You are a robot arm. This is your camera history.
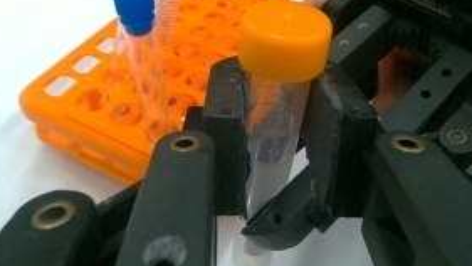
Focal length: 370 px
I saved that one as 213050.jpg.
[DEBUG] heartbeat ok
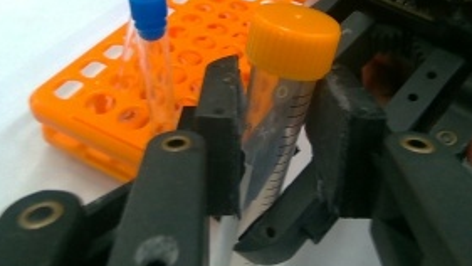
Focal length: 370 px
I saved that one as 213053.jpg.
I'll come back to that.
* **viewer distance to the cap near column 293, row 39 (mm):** 80
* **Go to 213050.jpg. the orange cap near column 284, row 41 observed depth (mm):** 76
